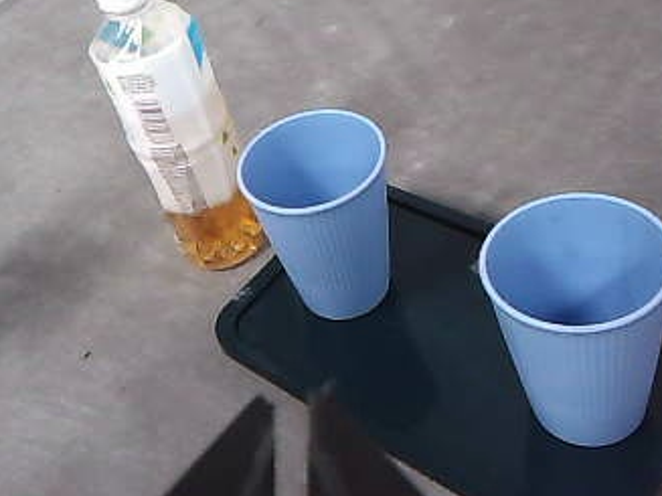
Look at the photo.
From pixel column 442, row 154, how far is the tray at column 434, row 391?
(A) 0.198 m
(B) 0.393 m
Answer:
A
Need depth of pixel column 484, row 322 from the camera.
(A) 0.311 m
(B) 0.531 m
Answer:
B
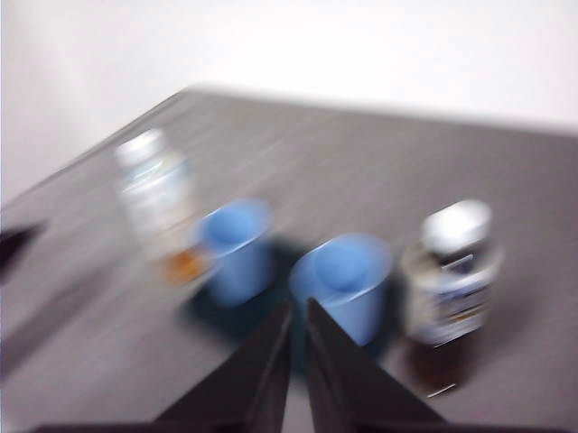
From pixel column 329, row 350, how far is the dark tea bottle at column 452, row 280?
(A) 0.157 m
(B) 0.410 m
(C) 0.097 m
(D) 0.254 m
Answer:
D
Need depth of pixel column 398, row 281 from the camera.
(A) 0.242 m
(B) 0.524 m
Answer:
B
